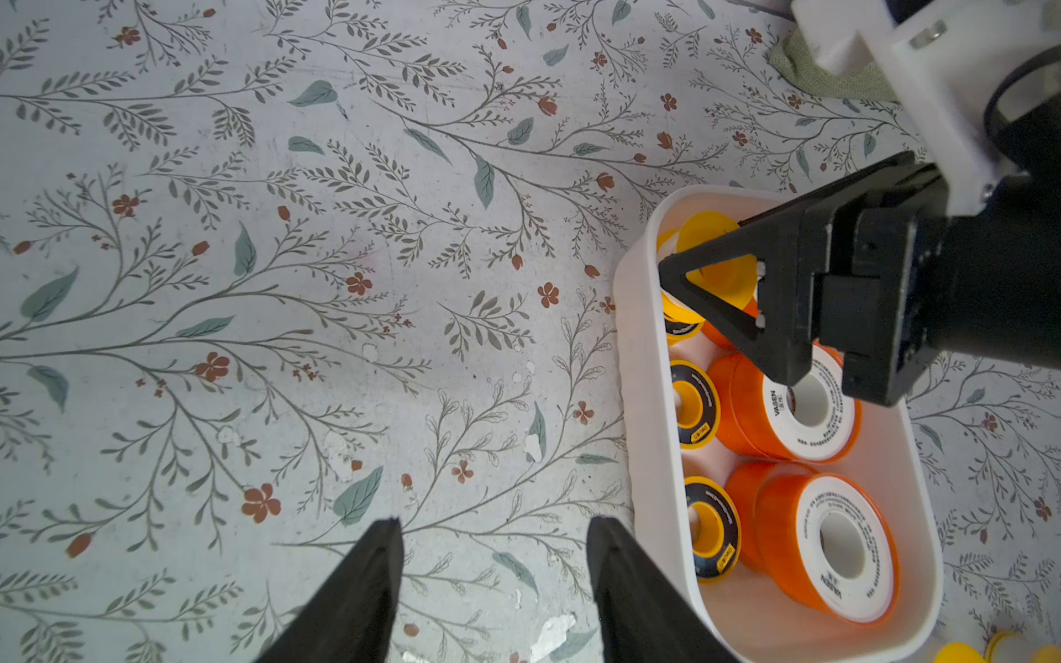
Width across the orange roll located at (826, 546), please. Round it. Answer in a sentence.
The true width of the orange roll located at (826, 546) is 3 inches.

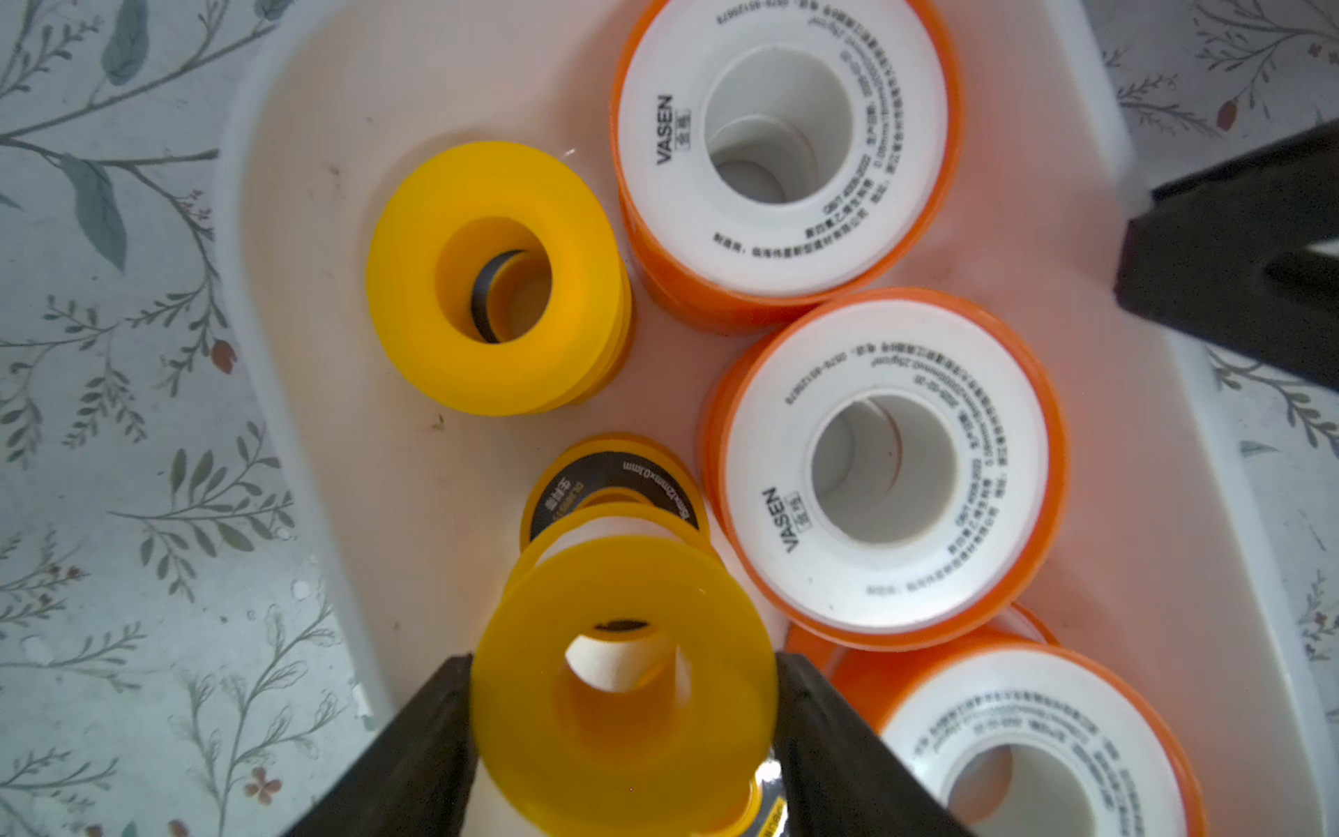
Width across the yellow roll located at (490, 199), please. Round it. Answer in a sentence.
The true width of the yellow roll located at (490, 199) is 2 inches.

